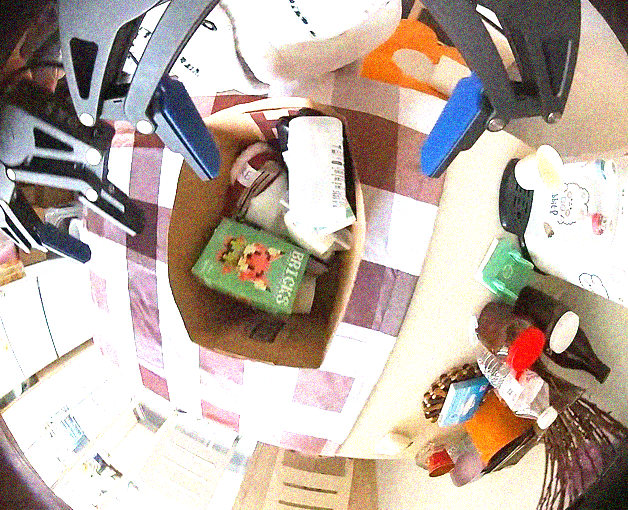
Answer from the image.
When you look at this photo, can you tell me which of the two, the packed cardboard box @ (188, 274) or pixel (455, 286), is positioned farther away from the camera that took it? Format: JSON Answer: {"estimate": "pixel (455, 286)"}
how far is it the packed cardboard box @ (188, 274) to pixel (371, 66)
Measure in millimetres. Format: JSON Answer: {"estimate_mm": 691}
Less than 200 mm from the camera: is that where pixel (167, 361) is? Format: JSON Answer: {"estimate": false}
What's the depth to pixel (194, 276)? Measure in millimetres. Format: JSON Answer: {"estimate_mm": 237}
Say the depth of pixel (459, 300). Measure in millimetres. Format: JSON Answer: {"estimate_mm": 350}
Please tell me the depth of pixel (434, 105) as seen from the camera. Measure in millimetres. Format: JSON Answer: {"estimate_mm": 302}
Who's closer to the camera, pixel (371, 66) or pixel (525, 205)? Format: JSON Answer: {"estimate": "pixel (525, 205)"}
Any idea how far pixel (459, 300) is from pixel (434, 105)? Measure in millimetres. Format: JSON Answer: {"estimate_mm": 321}
